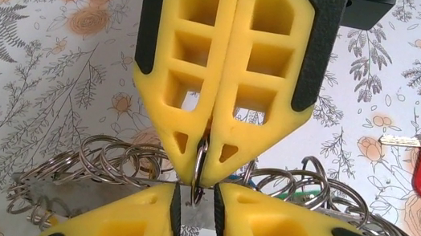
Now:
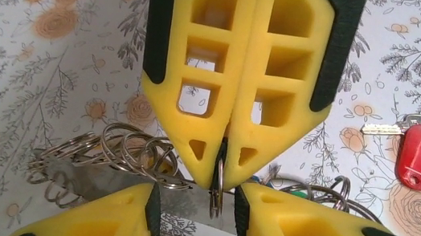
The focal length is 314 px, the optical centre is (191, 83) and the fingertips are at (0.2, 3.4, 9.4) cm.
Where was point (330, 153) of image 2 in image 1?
[347, 160]
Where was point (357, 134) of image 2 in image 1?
[374, 143]
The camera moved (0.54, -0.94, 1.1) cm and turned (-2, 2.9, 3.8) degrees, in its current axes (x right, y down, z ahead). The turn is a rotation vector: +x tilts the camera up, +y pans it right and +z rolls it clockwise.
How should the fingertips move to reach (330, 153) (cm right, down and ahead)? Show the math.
Match in image 1: (347, 160)
Lens distortion: small
Corrected for the turn = (347, 160) rotated by (2, -2.9, -3.8) degrees = (331, 137)
Disparity in y = 137 - 153 = -16 px
Pixels from centre = 137 - 83 = 54 px
Depth = (focal length * move down - pixels from centre * move ahead) / disparity = (314 * (-0.94) - 54 * 1.1) / (-16) = (-295.16 - 59.4) / (-16) = -354.56 / (-16) = 22.2 cm
Right of the camera = (x - centre x) * depth / focal length = (330 - 191) * 22.2 / 314 = 9.8 cm
Down from the camera = (y - centre y) * depth / focal length = (153 - 83) * 22.2 / 314 = 4.9 cm
Offset = (right, down, depth) - fingertips = (9.8, 4.9, 22.2) - (0.2, 3.4, 9.4) = (9.6, 1.5, 12.8) cm
Is that point where the fingertips would close? no
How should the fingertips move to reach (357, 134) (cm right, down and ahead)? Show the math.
Match in image 1: (374, 143)
Lens distortion: small
Corrected for the turn = (374, 143) rotated by (2, -2.9, -3.8) degrees = (355, 119)
Disparity in y = 119 - 134 = -15 px
Pixels from centre = 119 - 83 = 36 px
Depth = (focal length * move down - pixels from centre * move ahead) / disparity = (314 * (-0.94) - 36 * 1.1) / (-15) = (-295.16 - 39.6) / (-15) = -334.76 / (-15) = 22.3 cm
Right of the camera = (x - centre x) * depth / focal length = (357 - 191) * 22.3 / 314 = 11.8 cm
Down from the camera = (y - centre y) * depth / focal length = (134 - 83) * 22.3 / 314 = 3.6 cm
Offset = (right, down, depth) - fingertips = (11.8, 3.6, 22.3) - (0.2, 3.4, 9.4) = (11.6, 0.2, 12.9) cm
Is that point where the fingertips would close? no
